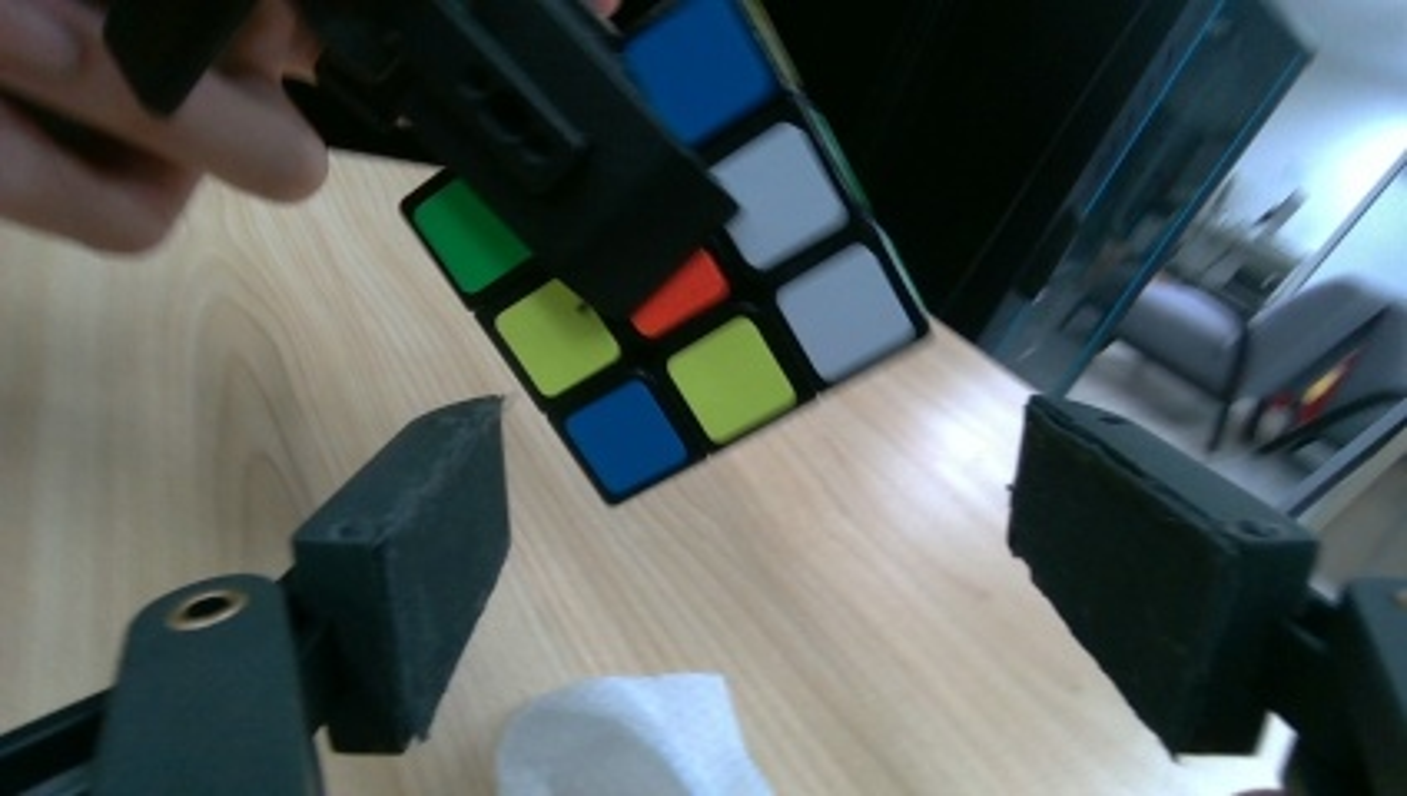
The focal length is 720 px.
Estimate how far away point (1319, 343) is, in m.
2.731
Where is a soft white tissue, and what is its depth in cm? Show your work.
Pixel: (622, 737)
Endpoints: (502, 734), (741, 734)
Size in the image = 741 − 502 = 239 px
True size ≈ 6.0 cm
Distance = focal length × true size / size in the image = 720 × 6.0 / 239 = 18.1 cm
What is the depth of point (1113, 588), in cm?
7.5
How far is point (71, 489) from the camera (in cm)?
17.4
